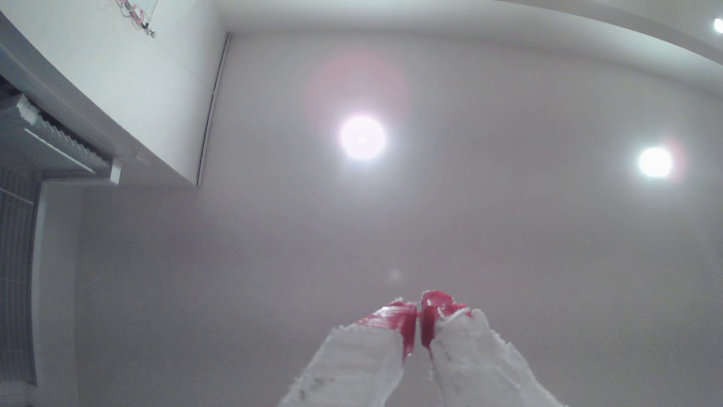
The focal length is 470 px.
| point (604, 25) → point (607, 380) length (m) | 0.777 |
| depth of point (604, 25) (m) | 0.822 |
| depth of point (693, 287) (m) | 0.865 |
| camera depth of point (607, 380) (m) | 0.834 |
